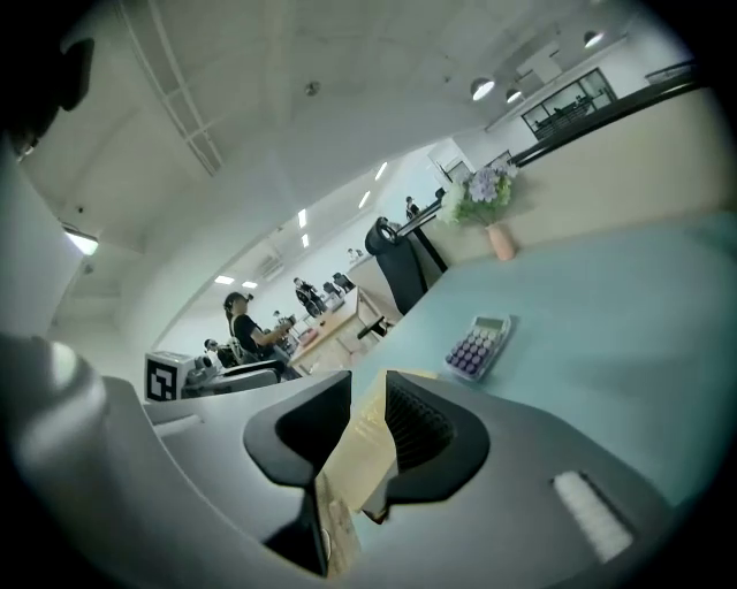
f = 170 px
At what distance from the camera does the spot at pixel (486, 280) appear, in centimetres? 50 centimetres.
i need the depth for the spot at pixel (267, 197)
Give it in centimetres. 208 centimetres.
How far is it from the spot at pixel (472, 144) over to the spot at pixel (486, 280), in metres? 5.82 metres.
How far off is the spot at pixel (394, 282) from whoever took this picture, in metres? 1.09 metres.
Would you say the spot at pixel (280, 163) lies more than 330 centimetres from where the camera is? No.
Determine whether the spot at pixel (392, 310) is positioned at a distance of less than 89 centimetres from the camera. No.
